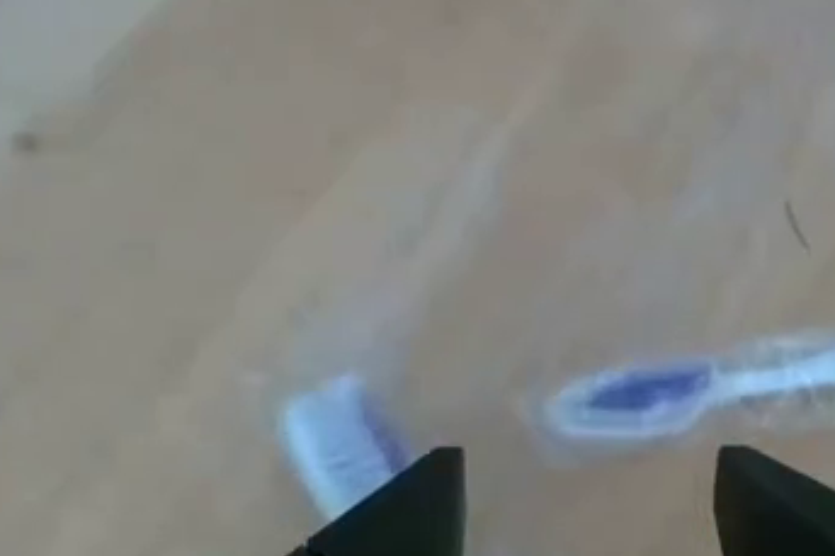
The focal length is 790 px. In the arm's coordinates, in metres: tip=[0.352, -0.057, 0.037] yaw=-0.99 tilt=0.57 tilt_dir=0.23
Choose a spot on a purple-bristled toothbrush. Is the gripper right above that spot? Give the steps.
Purple-bristled toothbrush: pixel (629, 404)
Where the gripper would land: (524, 474)
Error right in the picture ≈ 0.019 m
Error up in the picture ≈ 0.013 m
Picture right, in the arm's axes = (cos(yaw), sin(yaw)) = (cos(-0.99), sin(-0.99)) = (0.549, -0.836)
Picture up, in the arm's axes = (-sin(yaw), cos(yaw)) = (0.836, 0.549)
Move = error right × picture right + error up × picture up = 0.019 × (0.549, -0.836) + 0.013 × (0.836, 0.549) = (0.021, -0.009) m
Target = tip + move = (0.352, -0.057) + (0.021, -0.009) = (0.373, -0.066) m
Length of the move = √(0.021² + (-0.009)²) = 0.023 m
Lined up (within 0.02 m)? 0.023 ≥ 0.02, so no
